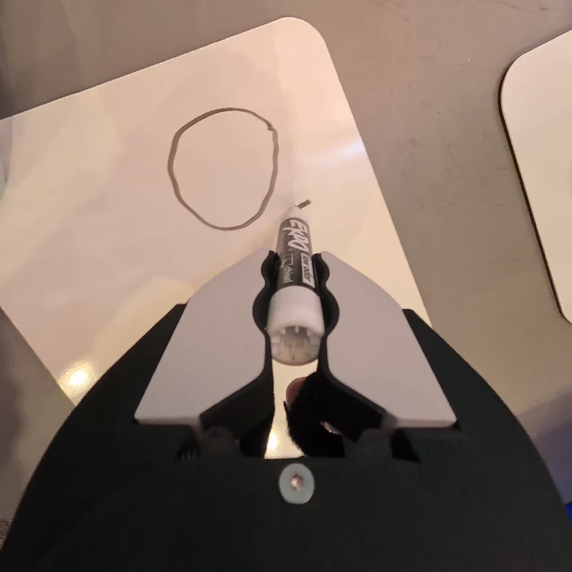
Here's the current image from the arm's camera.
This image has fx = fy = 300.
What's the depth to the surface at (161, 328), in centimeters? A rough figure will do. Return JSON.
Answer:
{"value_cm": 9}
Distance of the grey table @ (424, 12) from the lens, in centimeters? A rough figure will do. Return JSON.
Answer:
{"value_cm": 18}
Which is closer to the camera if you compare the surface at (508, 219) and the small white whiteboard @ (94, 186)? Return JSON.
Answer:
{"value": "small white whiteboard @ (94, 186)"}
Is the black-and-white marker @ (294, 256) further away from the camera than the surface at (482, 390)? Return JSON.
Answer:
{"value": true}
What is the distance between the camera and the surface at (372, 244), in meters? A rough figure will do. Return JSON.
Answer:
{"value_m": 0.20}
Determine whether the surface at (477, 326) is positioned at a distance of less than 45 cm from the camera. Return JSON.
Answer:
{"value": true}
